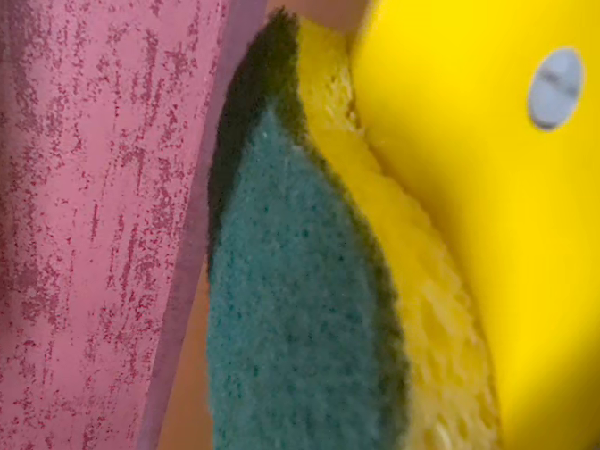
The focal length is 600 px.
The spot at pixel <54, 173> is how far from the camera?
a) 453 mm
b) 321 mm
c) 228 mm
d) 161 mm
a
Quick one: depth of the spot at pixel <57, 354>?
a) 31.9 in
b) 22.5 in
b
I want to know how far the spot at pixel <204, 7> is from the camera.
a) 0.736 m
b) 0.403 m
b
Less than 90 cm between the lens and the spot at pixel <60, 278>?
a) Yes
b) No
a
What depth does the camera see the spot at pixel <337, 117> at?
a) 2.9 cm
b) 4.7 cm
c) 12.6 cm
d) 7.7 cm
c
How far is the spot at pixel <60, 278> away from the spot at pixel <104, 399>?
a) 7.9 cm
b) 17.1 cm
b
